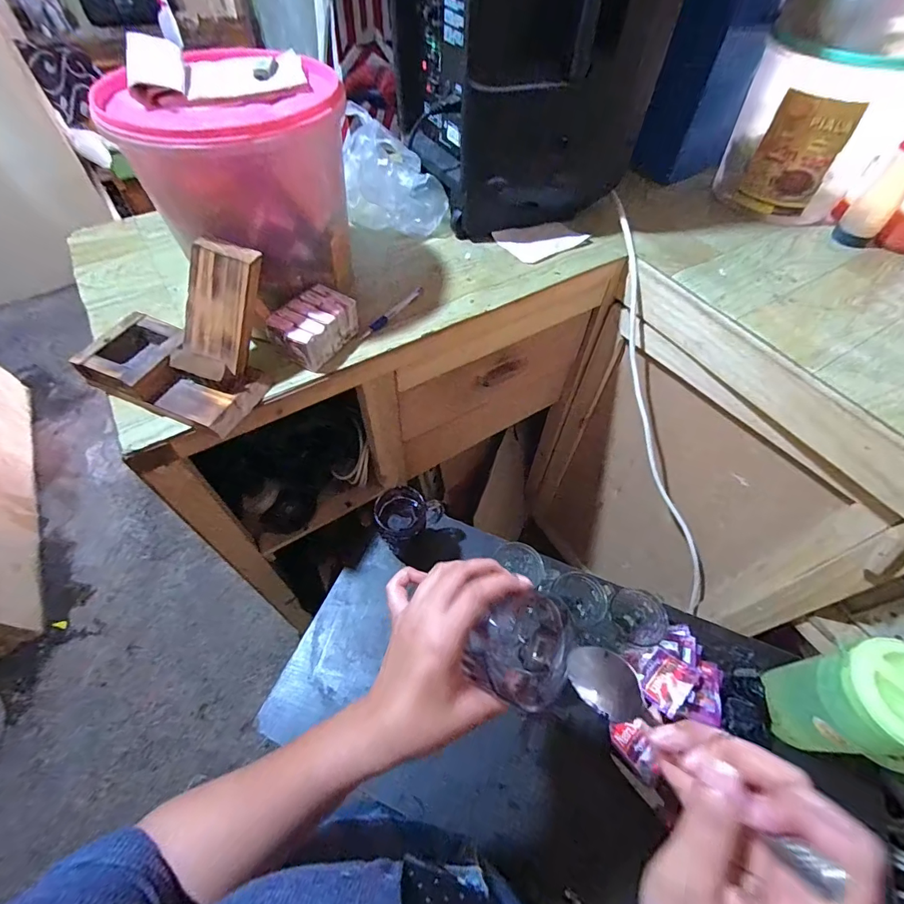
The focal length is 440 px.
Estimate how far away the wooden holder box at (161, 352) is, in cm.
50.5
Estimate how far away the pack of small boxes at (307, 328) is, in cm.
57.2
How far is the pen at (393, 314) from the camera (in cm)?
62.6
